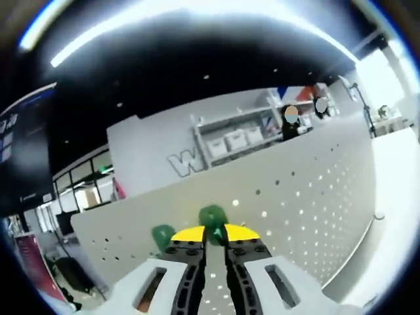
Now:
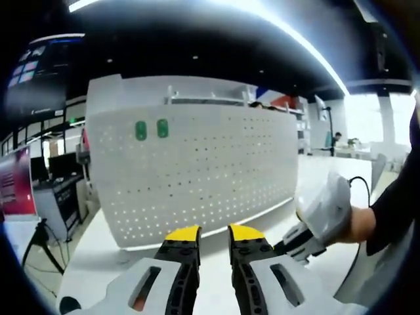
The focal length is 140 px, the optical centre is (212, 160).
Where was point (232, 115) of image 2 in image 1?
[325, 145]
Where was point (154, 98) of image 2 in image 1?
[179, 131]
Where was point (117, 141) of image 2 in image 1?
[129, 264]
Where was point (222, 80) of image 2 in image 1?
[241, 92]
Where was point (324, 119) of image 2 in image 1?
[355, 99]
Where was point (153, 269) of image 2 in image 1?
on the gripper
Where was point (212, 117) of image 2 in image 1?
[304, 163]
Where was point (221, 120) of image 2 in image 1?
[316, 163]
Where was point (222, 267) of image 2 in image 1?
out of view
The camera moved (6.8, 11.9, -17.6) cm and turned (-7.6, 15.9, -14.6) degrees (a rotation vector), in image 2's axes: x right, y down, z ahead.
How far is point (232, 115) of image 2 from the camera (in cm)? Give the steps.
Match in image 1: (325, 145)
Lens distortion: too large to triangulate
Depth ≈ 37.3 cm
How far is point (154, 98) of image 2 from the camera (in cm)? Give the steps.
Match in image 1: (179, 131)
Lens distortion: too large to triangulate
Depth ≈ 242.5 cm
